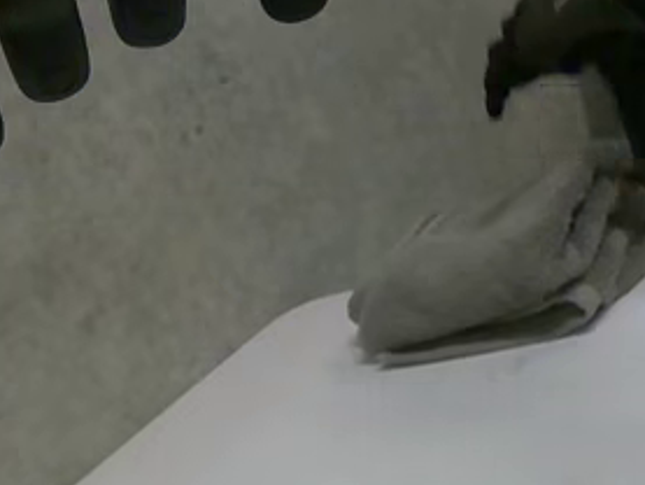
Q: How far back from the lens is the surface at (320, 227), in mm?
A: 1069 millimeters
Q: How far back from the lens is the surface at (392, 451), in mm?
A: 531 millimeters
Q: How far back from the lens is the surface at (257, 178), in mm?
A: 1008 millimeters
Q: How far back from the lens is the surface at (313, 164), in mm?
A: 1081 millimeters
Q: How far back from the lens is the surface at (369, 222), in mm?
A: 1141 millimeters
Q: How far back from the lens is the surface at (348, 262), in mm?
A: 1093 millimeters
